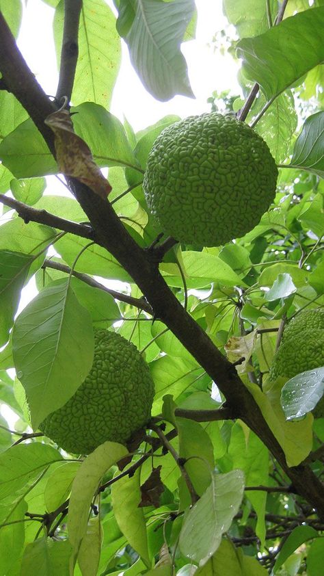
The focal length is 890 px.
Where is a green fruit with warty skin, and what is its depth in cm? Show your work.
Pixel: (208, 179)
Endpoints: (160, 226), (258, 134)
Size in the image = sqrt((258 - 160)**2 + (226 - 134)**2) = 134 px
True size ~ 10.4 cm
Depth = focal length * true size / size in the image = 890 * 10.4 / 134 = 69.1 cm
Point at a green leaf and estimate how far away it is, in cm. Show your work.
Pixel: (52, 348)
Endpoints: (37, 427), (60, 281)
Size in the image = sqrt((60 - 37)**2 + (427 - 281)**2) = 148 px
True size ~ 11.9 cm
Depth = focal length * true size / size in the image = 890 * 11.9 / 148 = 71.6 cm
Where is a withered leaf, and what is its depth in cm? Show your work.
Pixel: (76, 154)
Endpoints: (50, 114), (103, 198)
Size in the image = sqrt((103 - 50)**2 + (198 - 114)**2) = 99 px
True size ~ 6.9 cm
Depth = focal length * true size / size in the image = 890 * 6.9 / 99 = 62.0 cm
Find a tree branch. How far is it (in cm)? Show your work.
Pixel: (100, 286)
Endpoints: (44, 261), (152, 310)
Size in the image = sqrt((152 - 44)**2 + (310 - 261)**2) = 119 px
True size ~ 11.6 cm
Depth = focal length * true size / size in the image = 890 * 11.6 / 119 = 86.8 cm
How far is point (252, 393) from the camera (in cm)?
77.3
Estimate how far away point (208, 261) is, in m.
0.885
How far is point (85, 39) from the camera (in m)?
0.906
